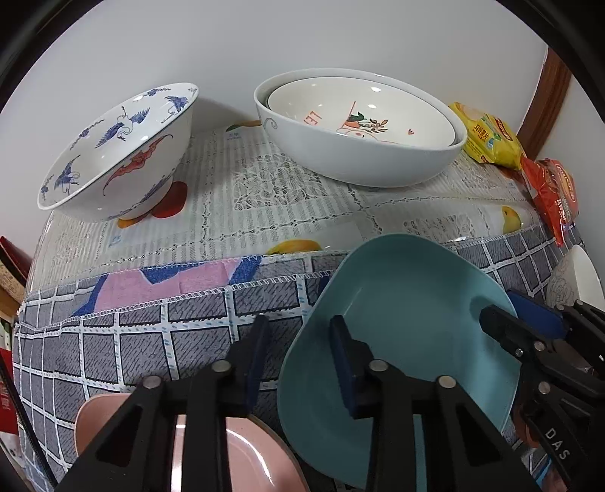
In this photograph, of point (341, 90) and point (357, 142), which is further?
point (341, 90)

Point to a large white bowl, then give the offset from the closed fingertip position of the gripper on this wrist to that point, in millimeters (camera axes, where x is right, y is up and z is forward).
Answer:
[359, 162], offset (39, 99, 5)

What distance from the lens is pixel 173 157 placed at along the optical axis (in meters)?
0.148

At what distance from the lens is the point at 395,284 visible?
13.3cm

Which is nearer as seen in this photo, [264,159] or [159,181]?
[159,181]

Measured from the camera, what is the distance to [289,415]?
3.44 inches

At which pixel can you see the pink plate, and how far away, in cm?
[242, 454], 7.6 cm

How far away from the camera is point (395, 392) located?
2.47 inches

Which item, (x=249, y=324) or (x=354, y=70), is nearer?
(x=249, y=324)

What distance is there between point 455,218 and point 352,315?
133 mm

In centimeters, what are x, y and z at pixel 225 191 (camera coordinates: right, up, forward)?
(-6.4, 6.2, 18.9)

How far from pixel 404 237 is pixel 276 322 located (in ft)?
0.296

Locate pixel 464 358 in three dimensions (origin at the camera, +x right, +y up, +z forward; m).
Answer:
(0.107, -0.062, 0.113)

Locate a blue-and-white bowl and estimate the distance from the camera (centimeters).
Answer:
[113,151], 18.4 centimeters

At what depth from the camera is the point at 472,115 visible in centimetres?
20.6

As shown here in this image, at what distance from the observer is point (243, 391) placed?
0.226ft

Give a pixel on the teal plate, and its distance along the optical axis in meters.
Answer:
(408, 302), 0.131 meters

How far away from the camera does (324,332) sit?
0.114 m

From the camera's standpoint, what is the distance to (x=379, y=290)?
5.20 inches

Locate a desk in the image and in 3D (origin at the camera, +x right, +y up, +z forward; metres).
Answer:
(113, 340), at (-0.123, -0.051, 0.112)

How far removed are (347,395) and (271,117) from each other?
0.164 metres

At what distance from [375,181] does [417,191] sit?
6.0cm
